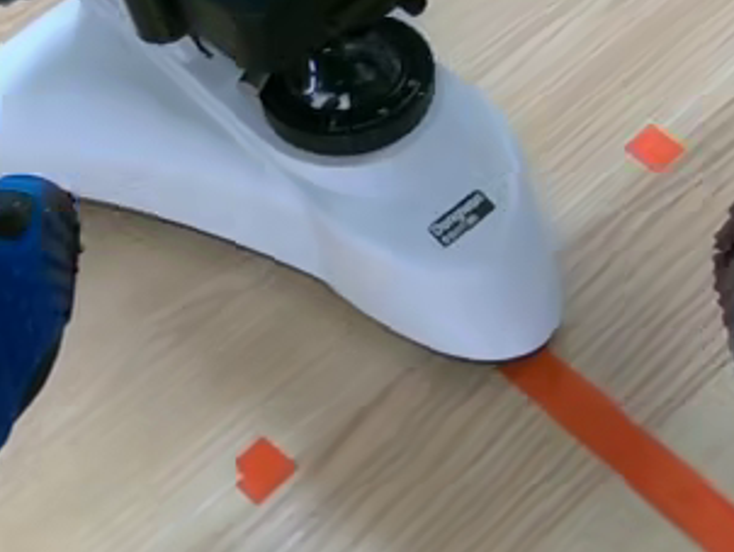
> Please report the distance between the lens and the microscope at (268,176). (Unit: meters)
0.341 meters
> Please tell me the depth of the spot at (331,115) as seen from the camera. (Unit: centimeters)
32.5 centimeters
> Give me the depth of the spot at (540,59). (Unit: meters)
0.447 meters
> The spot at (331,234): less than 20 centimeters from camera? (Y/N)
N
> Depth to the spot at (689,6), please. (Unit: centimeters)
45.8 centimeters
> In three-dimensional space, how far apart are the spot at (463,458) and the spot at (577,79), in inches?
7.6 inches
